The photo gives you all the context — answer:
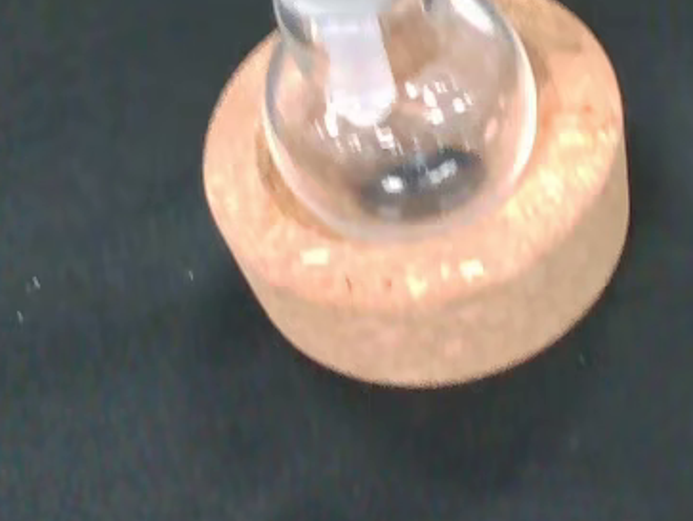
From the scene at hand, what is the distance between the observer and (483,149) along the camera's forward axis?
0.648ft

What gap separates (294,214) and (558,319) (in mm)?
51

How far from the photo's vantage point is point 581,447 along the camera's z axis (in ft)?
0.66

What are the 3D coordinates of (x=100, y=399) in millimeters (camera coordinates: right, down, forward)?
(-48, 27, 231)

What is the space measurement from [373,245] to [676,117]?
3.12 inches

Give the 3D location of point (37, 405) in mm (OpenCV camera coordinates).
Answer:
(-60, 28, 234)

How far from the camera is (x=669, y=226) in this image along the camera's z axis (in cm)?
22.3

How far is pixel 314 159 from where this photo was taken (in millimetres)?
202

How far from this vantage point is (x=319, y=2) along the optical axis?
177 mm

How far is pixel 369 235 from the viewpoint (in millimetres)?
200

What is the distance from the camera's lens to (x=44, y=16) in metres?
0.30

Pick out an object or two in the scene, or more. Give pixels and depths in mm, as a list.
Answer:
- round-bottom flask (394, 119): 193 mm

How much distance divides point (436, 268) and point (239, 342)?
0.05 metres

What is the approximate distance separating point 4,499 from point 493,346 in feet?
0.31

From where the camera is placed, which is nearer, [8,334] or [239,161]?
[239,161]

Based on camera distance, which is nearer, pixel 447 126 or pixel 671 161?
pixel 447 126

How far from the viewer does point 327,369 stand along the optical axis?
8.78 inches

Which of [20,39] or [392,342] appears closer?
[392,342]
